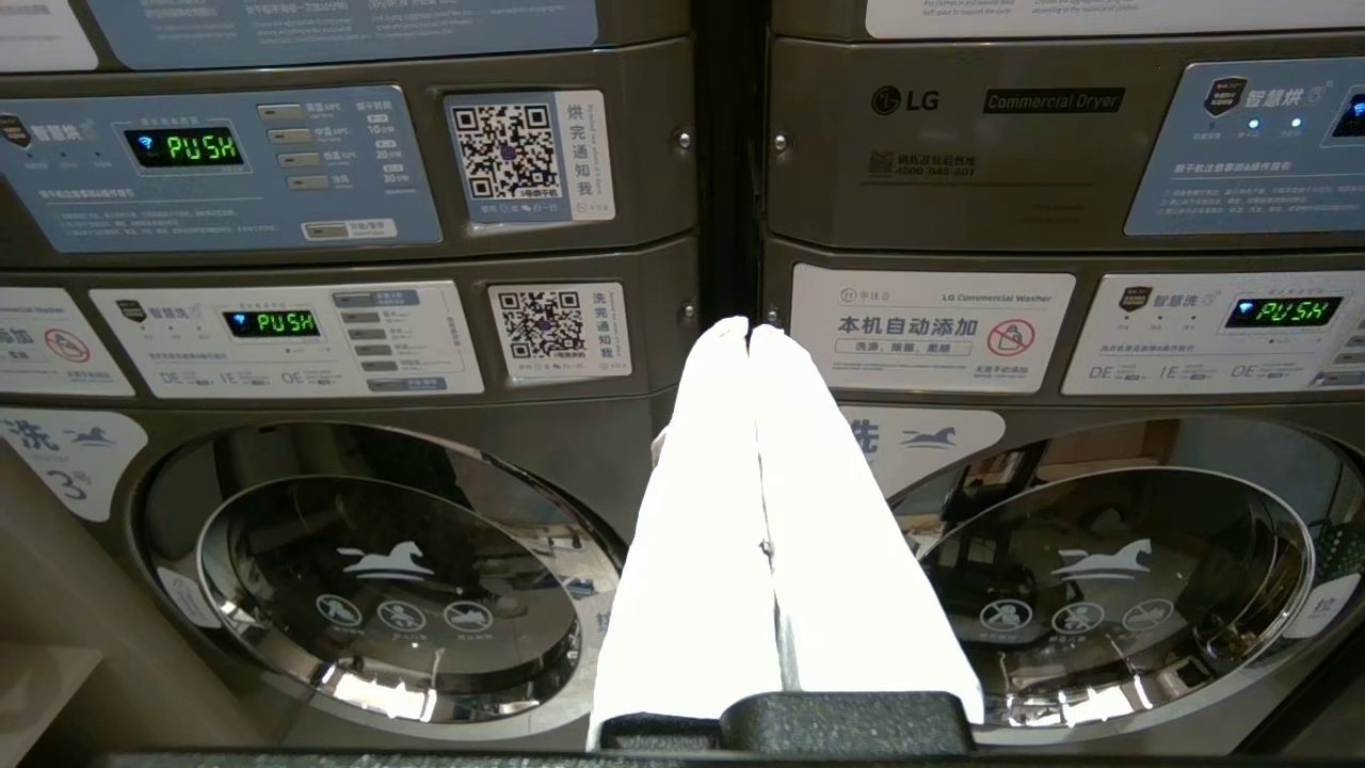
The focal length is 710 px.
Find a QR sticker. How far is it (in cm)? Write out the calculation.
Location: (561, 321)
Opposite edges: (499, 333), (626, 329)
Apparent size = sqrt((626 - 499)^2 + (333 - 329)^2) = 127 px
Physical size: about 10.0 cm
Depth = focal length * physical size / apparent size = 710 * 10.0 / 127 = 55.9 cm
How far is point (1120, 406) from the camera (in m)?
0.559
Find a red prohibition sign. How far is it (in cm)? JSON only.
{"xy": [1011, 337], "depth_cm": 52.5}
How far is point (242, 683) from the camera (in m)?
0.970
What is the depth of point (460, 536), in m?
0.724
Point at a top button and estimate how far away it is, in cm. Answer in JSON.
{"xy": [272, 110], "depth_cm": 44.2}
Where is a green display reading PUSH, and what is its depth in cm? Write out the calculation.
Location: (167, 147)
Opposite edges: (131, 149), (235, 145)
Apparent size = sqrt((235 - 131)^2 + (149 - 145)^2) = 104 px
Physical size: about 7.1 cm
Depth = focal length * physical size / apparent size = 710 * 7.1 / 104 = 48.5 cm
